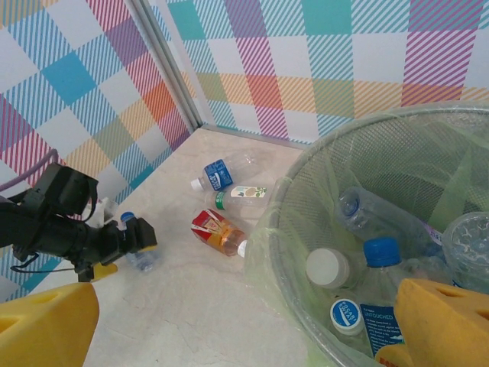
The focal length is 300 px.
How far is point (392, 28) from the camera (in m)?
0.469
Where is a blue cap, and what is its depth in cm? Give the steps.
Pixel: (380, 251)
Edges: (380, 237), (383, 266)
Apparent size = √((383 - 380)² + (266 - 237)²) = 29 px
Real size ≈ 2.6 cm
Depth = focal length · real size / apparent size = 300 · 2.6 / 29 = 26.9 cm
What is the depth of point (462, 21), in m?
0.414
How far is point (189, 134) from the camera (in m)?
0.994
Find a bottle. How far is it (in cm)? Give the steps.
Pixel: (211, 227)
Edges: (212, 247), (229, 221)
Apparent size = √((229 - 212)² + (247 - 221)²) = 31 px
Real size ≈ 5.8 cm
Depth = focal length · real size / apparent size = 300 · 5.8 / 31 = 56.1 cm
